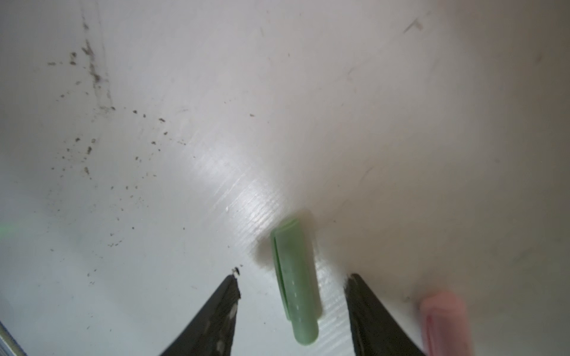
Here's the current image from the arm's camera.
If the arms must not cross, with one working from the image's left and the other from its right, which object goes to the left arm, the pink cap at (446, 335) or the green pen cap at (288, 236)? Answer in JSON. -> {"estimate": "the green pen cap"}
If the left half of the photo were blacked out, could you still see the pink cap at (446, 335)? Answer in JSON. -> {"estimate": "yes"}
